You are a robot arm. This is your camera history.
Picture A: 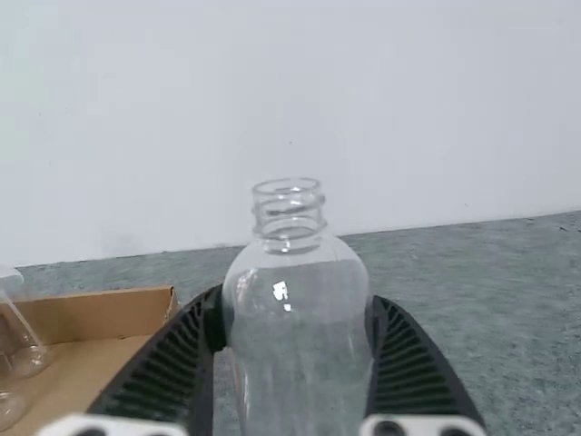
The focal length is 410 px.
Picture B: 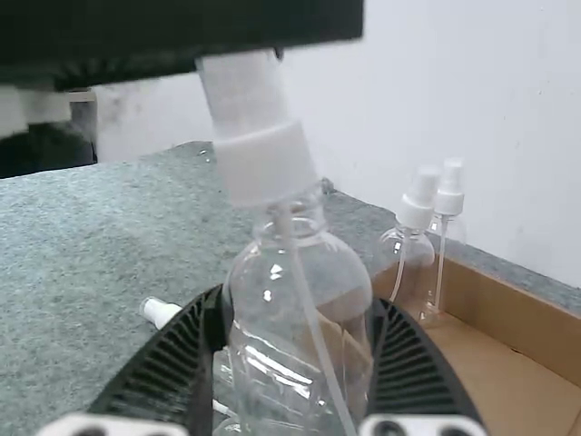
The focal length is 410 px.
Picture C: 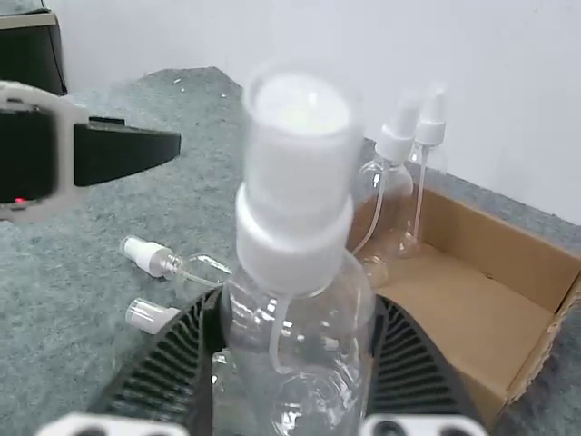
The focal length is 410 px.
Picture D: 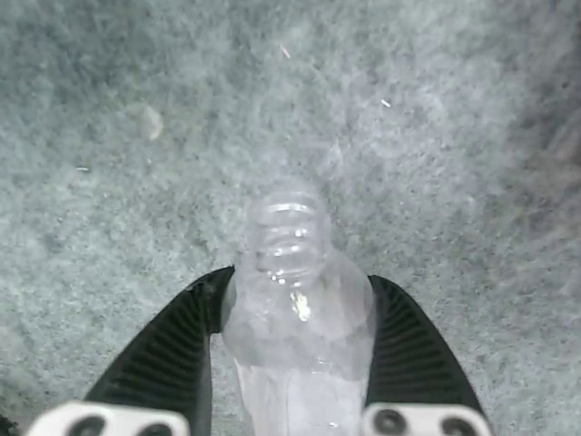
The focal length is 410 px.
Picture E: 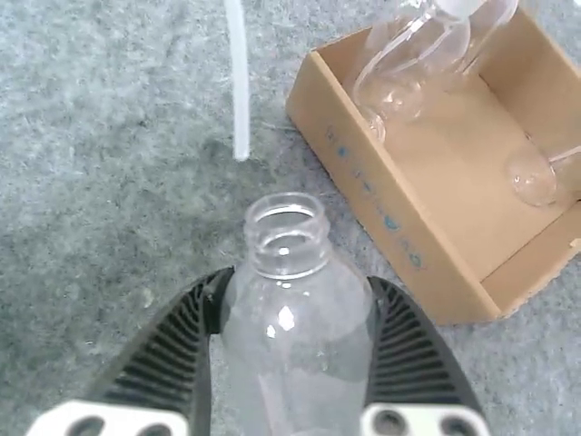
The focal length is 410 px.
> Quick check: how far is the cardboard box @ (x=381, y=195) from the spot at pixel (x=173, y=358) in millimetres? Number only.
140
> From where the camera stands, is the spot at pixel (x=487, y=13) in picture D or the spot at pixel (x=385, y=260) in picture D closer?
spot at pixel (x=487, y=13) in picture D
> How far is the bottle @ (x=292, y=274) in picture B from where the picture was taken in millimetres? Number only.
112
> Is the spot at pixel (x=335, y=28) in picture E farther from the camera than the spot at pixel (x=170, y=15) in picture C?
Nope.
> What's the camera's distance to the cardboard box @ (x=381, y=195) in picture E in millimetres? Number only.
205
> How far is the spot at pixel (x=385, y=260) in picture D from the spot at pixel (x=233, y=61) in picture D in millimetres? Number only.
85
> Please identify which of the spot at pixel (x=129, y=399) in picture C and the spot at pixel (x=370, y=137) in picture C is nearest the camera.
spot at pixel (x=129, y=399) in picture C
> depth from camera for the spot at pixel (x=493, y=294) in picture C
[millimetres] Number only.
338
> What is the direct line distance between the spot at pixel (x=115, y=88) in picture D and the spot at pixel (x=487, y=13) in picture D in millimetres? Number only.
108
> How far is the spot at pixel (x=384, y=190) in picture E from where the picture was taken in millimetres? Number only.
201
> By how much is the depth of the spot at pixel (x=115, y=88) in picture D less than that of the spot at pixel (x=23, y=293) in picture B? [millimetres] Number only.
232
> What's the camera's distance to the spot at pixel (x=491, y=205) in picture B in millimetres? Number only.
482
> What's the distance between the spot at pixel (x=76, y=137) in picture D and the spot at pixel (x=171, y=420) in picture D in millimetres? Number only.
94
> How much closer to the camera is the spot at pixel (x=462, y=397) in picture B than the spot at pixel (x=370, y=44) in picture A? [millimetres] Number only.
372
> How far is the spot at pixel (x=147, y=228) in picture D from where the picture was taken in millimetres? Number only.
142
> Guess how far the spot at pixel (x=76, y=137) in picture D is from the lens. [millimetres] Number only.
128
